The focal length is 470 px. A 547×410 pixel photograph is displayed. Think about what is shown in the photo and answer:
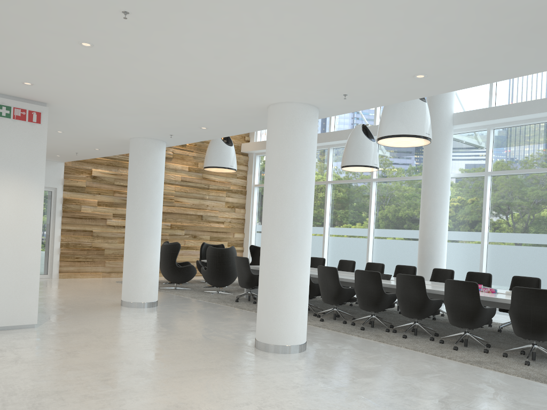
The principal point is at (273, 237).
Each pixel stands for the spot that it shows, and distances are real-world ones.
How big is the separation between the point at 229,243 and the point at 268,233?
10.5 metres

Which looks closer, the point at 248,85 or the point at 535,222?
the point at 248,85

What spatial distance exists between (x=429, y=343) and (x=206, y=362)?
3405 mm

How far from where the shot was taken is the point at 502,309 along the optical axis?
8.01 metres

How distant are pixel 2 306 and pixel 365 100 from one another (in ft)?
17.5

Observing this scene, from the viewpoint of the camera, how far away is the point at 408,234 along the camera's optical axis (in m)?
12.6

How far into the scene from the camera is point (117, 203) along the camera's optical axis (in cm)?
1359

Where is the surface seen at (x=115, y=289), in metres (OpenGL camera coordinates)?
(-3.70, -1.20, -11.10)

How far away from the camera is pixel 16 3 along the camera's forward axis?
11.8 feet

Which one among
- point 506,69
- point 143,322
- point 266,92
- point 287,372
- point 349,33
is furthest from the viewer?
point 143,322

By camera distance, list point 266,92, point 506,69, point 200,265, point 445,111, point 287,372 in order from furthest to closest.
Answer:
point 200,265 > point 445,111 > point 266,92 > point 287,372 > point 506,69

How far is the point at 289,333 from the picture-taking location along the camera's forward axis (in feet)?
19.2

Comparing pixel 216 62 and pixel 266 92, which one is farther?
pixel 266 92

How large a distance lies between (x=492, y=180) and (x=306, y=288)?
7.16m

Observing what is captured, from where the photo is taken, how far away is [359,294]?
776 cm

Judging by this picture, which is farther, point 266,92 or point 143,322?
point 143,322

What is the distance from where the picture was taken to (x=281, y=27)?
376 cm

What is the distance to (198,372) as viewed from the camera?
4.87 metres

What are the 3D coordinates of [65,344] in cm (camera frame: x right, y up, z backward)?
(-252, -129, -573)

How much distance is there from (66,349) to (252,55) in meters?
3.87

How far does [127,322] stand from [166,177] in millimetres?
8006

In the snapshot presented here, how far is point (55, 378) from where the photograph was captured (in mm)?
4425

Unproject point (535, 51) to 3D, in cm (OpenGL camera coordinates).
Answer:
(219, 156, -396)
